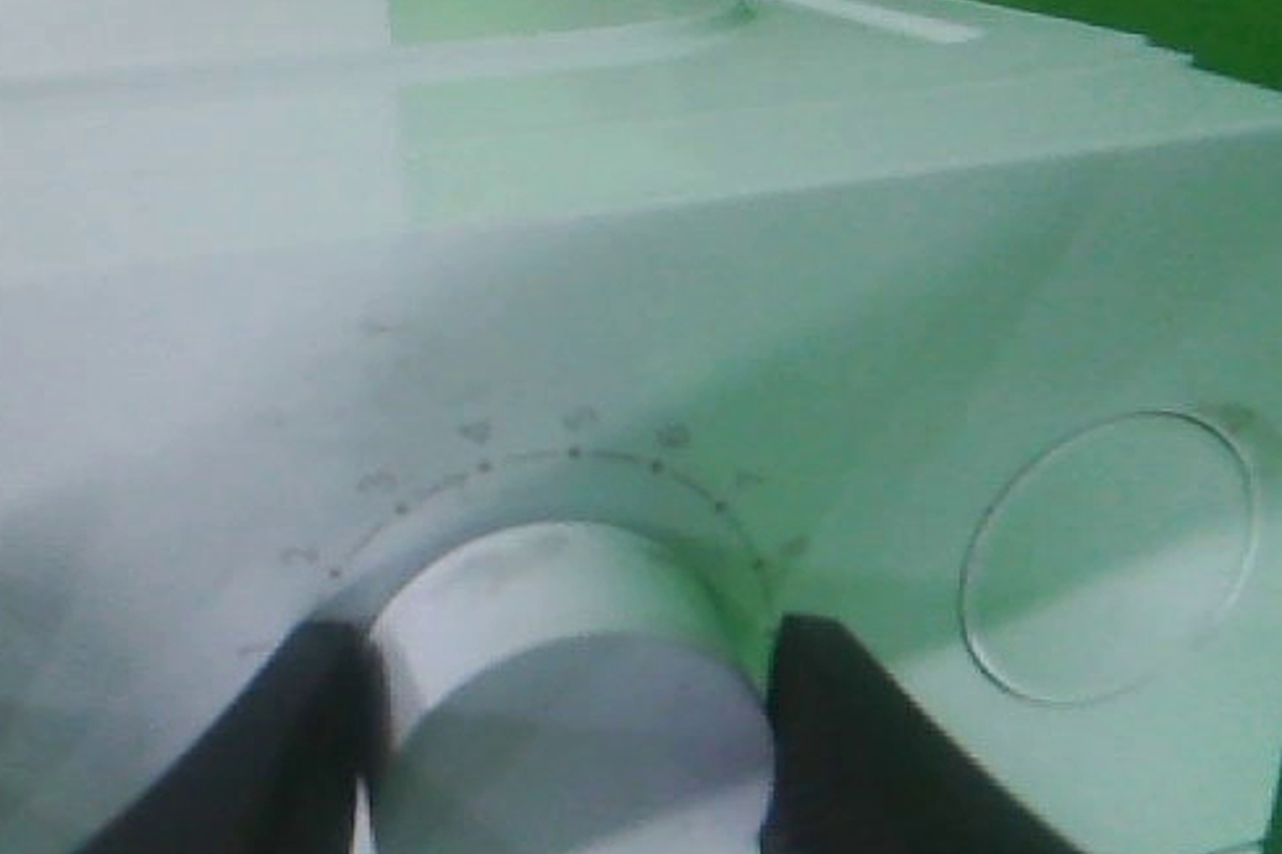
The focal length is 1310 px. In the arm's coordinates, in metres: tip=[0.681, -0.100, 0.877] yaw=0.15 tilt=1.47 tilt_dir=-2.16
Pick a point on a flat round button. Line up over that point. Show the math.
Flat round button: at (1112, 561)
Going straight down, the gripper lands at: (553, 735)
Error right in the picture ≈ -0.009 m (measured in the arm's xy plane; from this camera angle, the point appears right of the landing spot)
Error up in the picture ≈ -0.005 m (measured in the arm's xy plane; from this camera angle, the point appears above the landing spot)
Picture right, in the arm's axes = (cos(yaw), sin(yaw)) = (cos(0.15), sin(0.15)) = (0.989, 0.149)
Picture up, in the arm's axes = (-sin(yaw), cos(yaw)) = (-0.149, 0.989)
Move = error right × picture right + error up × picture up = -0.009 × (0.989, 0.149) + (-0.005) × (-0.149, 0.989) = (-0.008, -0.006) m
New position = tip + move = (0.681, -0.100) + (-0.008, -0.006) = (0.673, -0.106) m
Length of the move = √((-0.008)² + (-0.006)²) = 0.010 m
Lined up already (within 0.02 m)? 0.010 < 0.02, so yes
